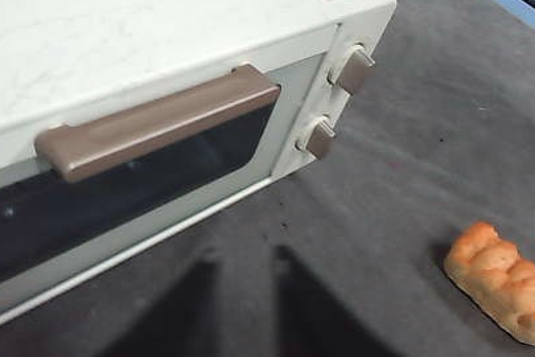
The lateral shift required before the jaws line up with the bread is 213 millimeters to the right.
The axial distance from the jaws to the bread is 307 millimeters.
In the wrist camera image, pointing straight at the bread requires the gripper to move down.
